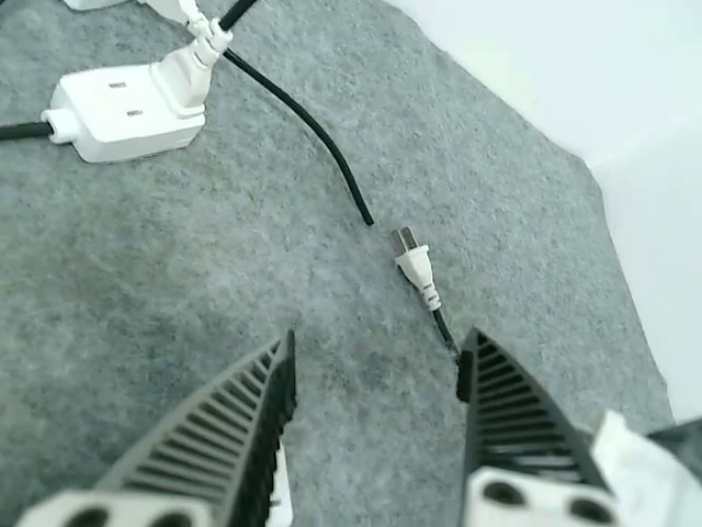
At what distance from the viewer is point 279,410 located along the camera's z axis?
108 mm

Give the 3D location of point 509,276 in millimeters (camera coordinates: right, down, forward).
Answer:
(101, 10, 295)

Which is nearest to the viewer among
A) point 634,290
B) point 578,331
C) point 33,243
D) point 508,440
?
point 508,440

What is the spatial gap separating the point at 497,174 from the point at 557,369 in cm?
12.7

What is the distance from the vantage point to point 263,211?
190 millimetres

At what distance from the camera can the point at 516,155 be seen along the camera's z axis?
1.128 ft

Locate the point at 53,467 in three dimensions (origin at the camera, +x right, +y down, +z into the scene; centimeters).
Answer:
(-7.1, 5.1, 12.3)

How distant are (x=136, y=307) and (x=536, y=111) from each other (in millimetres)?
397

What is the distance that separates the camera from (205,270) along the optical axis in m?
0.17

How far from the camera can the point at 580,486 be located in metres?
0.07

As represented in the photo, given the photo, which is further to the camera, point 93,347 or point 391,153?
point 391,153

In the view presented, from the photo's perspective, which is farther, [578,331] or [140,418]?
[578,331]

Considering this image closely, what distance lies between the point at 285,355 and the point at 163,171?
88mm

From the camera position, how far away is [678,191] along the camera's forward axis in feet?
1.41

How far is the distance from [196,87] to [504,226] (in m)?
0.21

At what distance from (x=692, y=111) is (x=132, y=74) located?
46.2 centimetres

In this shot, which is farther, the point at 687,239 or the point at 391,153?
the point at 687,239

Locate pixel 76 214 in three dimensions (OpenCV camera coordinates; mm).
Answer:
(-77, -13, 145)

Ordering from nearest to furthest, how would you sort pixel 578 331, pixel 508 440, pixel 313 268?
pixel 508 440 < pixel 313 268 < pixel 578 331

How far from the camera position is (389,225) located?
0.23m

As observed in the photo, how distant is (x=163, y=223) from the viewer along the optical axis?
16.4 centimetres

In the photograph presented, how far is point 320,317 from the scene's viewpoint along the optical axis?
0.19 m
